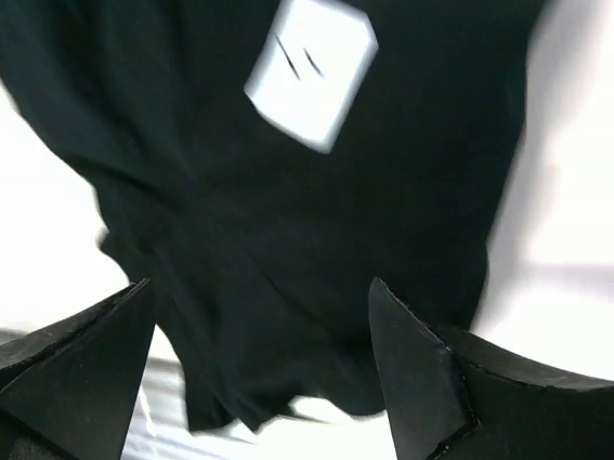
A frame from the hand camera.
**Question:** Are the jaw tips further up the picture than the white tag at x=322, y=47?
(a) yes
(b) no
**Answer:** b

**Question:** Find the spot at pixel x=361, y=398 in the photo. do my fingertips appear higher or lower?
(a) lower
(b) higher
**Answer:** b

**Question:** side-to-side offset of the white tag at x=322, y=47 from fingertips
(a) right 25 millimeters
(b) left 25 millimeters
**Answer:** a

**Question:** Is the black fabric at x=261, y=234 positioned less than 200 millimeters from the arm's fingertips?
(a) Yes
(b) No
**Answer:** a

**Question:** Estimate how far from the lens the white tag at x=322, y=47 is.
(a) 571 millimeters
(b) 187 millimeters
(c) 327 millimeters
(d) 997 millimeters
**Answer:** b

